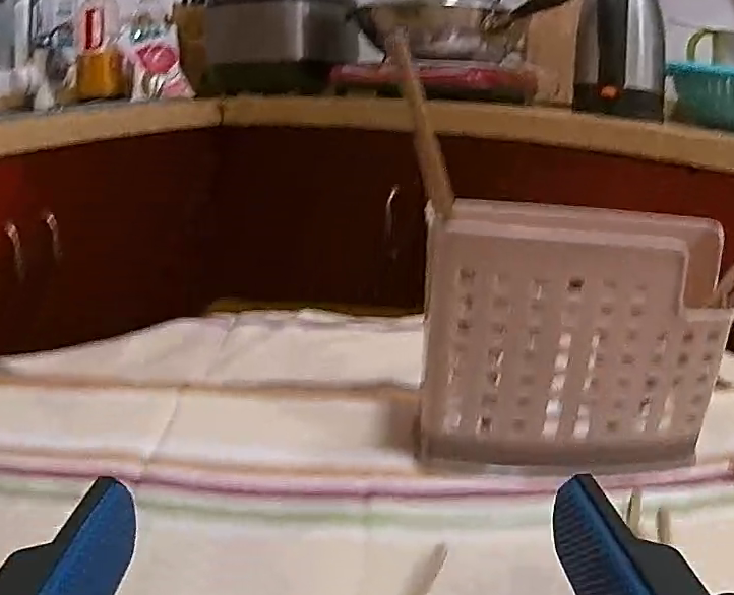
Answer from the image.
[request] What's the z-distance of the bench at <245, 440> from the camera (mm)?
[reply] I'd say 378mm.
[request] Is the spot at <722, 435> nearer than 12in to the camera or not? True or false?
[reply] false
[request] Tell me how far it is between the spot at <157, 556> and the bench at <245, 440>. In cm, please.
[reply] 11.4cm or so.
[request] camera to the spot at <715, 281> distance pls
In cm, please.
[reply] Its depth is about 35.0cm.
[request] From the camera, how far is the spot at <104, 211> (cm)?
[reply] The spot at <104, 211> sits about 81.1cm away.
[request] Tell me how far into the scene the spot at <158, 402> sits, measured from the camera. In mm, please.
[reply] Roughly 415mm from the viewpoint.
